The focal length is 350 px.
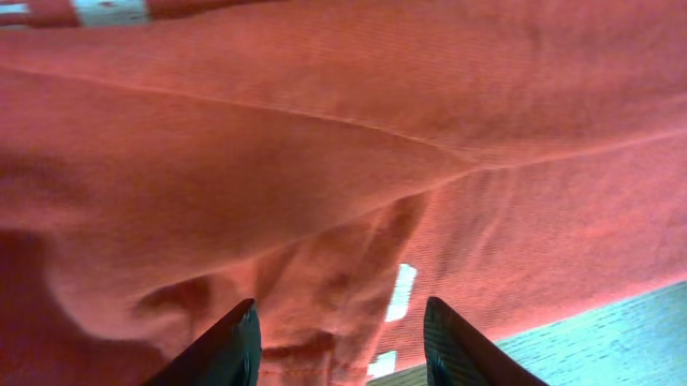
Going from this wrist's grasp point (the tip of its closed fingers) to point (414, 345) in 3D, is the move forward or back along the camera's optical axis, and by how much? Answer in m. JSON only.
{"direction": "forward", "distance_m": 0.030}

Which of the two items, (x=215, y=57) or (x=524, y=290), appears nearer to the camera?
(x=215, y=57)

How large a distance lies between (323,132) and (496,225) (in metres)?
0.065

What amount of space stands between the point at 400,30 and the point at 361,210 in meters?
0.052

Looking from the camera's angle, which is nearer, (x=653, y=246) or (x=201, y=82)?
(x=201, y=82)

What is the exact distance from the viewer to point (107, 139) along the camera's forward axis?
0.090m

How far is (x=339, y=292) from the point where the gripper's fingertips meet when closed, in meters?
0.019

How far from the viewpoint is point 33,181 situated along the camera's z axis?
0.091 metres

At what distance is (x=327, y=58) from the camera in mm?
92

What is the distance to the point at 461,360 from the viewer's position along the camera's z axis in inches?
2.64

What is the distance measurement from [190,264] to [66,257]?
3.3 centimetres

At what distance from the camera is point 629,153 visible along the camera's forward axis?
114mm

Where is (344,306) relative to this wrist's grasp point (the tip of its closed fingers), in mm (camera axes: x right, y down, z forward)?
(1, 4, 21)

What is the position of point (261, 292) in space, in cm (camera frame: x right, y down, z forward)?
(-2.7, 3.1, 11.0)

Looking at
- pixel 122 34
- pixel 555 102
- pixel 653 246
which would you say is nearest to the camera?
pixel 122 34

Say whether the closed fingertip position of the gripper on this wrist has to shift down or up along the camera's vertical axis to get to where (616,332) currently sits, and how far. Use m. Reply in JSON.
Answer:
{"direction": "down", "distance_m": 0.022}

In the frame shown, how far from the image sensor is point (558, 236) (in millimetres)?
120

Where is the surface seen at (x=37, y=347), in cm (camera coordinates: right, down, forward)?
(-9.4, 4.7, 10.5)

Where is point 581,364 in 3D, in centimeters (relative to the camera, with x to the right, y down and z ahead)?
(9.7, 7.0, 14.1)

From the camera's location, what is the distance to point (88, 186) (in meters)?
0.093

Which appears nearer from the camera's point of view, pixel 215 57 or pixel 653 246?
pixel 215 57

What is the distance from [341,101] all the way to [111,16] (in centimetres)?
5.9

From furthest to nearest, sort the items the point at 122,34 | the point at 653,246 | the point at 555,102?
the point at 653,246 → the point at 555,102 → the point at 122,34

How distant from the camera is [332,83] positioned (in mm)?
94

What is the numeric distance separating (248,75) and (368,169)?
0.042m

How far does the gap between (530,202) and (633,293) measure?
0.065 metres

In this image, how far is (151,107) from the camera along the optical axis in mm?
91
